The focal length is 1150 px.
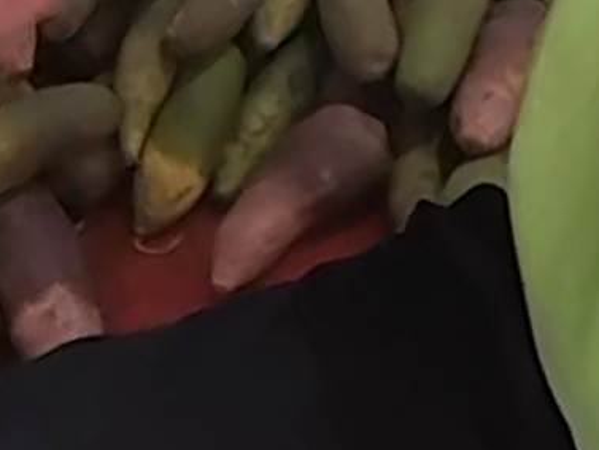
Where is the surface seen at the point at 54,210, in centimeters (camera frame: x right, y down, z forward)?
(-19.3, -1.1, 89.4)

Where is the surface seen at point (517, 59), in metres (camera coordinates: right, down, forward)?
(0.172, -0.132, 0.928)

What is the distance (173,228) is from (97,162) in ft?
0.28

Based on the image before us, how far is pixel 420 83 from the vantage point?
92.8 cm

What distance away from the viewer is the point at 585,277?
1.038 feet

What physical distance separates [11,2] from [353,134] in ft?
1.78

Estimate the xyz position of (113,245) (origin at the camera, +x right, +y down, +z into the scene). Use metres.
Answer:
(-0.155, 0.018, 0.953)

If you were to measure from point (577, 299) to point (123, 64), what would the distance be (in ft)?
2.17

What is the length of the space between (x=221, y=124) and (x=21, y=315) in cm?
24.4

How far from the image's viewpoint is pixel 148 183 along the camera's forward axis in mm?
918

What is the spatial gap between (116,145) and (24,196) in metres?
0.10

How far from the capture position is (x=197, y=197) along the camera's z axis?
3.141 ft

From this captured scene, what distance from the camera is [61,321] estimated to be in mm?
817

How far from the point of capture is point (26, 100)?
0.87 m

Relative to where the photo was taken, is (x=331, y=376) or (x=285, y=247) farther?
(x=285, y=247)

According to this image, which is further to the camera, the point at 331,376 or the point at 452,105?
the point at 452,105

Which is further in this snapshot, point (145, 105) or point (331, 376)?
point (145, 105)

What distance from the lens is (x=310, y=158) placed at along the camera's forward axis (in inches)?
36.83

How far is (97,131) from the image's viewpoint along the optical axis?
0.92m

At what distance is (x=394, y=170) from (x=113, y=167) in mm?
231

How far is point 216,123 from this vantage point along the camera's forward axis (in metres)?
0.96
